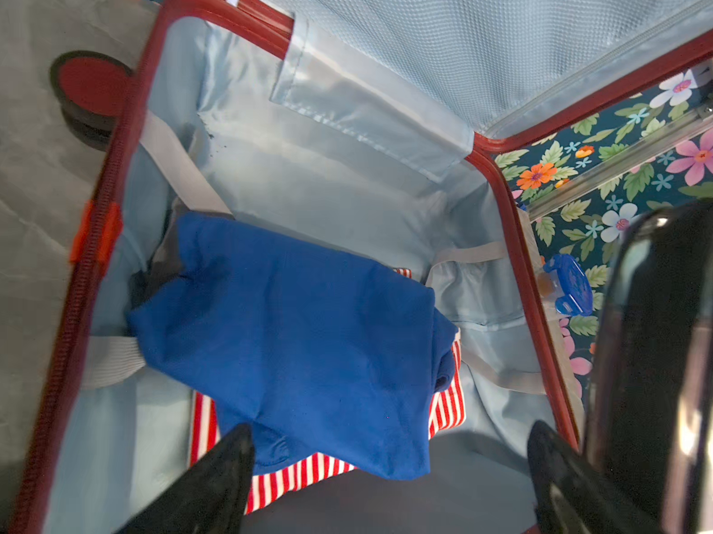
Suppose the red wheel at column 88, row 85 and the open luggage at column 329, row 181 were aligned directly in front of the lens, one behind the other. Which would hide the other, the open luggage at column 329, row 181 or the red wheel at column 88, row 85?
The red wheel
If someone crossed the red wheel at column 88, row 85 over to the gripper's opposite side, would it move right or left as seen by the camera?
Right
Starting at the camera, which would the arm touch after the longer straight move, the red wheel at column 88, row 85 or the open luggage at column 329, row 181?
The open luggage
